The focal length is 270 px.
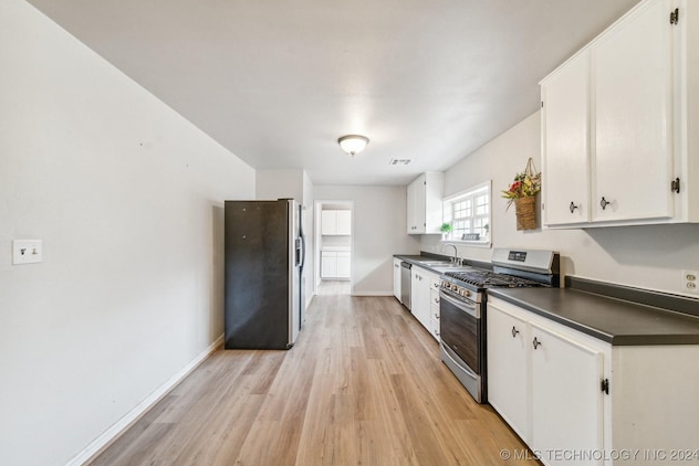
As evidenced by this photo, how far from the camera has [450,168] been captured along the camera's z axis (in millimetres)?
4313

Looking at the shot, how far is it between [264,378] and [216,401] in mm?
450

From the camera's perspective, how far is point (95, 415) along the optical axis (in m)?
1.63

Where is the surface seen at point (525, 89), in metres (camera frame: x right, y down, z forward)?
(1.32, -1.08, 2.03)

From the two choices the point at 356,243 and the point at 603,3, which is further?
the point at 356,243

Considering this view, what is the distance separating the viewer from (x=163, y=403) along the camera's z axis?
2.12 m

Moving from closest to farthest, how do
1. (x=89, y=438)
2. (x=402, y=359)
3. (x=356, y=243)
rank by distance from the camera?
(x=89, y=438) < (x=402, y=359) < (x=356, y=243)

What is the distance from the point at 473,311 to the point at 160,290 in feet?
8.26

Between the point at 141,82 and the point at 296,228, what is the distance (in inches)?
77.0

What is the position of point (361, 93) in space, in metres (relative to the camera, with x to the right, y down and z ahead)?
(0.09, -1.08, 2.07)

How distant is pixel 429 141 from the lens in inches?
124

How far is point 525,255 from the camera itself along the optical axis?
2.41m

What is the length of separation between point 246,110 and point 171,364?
7.65 feet

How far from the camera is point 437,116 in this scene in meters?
2.49

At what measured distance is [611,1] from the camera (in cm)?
128

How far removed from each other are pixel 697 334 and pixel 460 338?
4.57 ft

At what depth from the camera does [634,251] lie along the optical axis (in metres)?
1.58

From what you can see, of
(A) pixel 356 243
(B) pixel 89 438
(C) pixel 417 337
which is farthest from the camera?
(A) pixel 356 243

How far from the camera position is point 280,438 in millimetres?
1750

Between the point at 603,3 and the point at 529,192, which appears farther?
the point at 529,192

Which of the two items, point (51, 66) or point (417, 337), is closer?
point (51, 66)

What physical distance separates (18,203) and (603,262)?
3.27m

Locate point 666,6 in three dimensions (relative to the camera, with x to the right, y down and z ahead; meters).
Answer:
(1.36, -0.98, 1.16)
